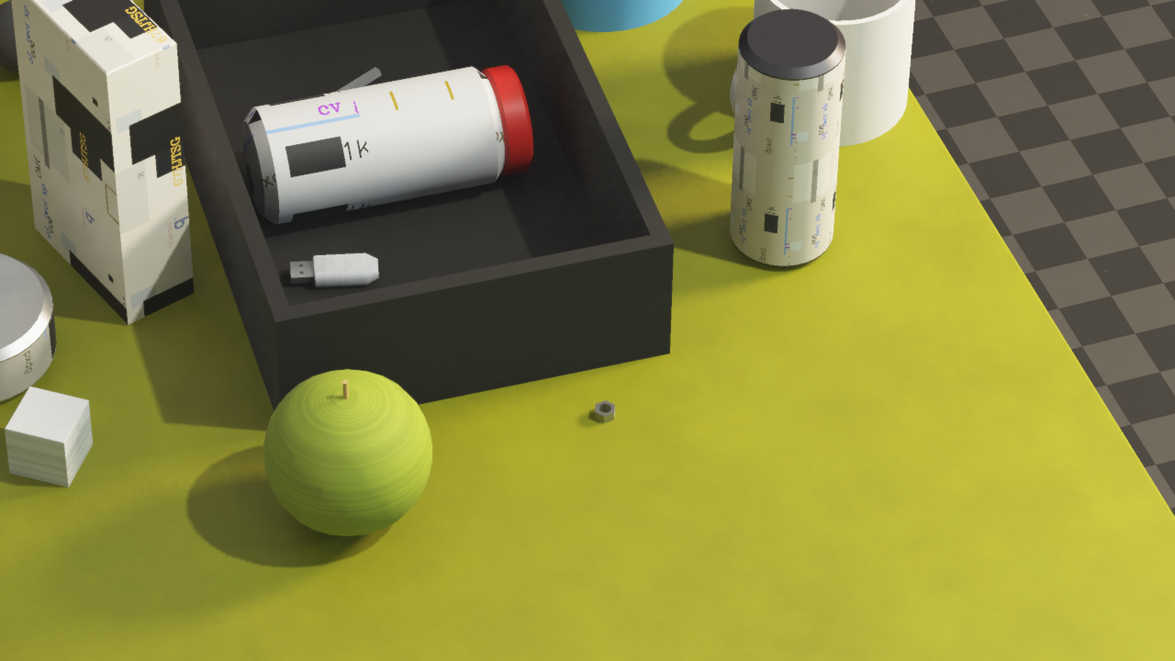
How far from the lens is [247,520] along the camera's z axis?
6.826ft

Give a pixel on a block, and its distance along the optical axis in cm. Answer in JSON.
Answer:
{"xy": [49, 436], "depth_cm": 207.7}

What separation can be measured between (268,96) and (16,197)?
0.489ft

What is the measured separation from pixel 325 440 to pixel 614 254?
0.18m

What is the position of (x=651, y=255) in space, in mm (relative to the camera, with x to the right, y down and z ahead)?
(31, -37, 2116)

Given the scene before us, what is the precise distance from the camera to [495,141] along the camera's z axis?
2.21 meters

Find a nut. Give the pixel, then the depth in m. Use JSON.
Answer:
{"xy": [604, 408], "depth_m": 2.136}

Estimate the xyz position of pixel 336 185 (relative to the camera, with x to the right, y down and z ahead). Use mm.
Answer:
(-127, -73, 2197)

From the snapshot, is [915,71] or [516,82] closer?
[516,82]

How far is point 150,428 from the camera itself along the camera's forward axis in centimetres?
212.5

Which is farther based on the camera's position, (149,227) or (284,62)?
(284,62)

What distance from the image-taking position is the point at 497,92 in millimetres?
2217

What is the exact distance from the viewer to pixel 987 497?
209.8 cm

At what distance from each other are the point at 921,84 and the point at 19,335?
4.842 feet

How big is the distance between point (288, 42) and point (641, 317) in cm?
30.5

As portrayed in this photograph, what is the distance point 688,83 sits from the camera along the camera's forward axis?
2.32 metres

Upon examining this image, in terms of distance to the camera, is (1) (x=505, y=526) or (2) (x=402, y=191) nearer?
(1) (x=505, y=526)

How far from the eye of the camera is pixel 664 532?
2.08 meters

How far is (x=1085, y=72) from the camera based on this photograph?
3.49 metres
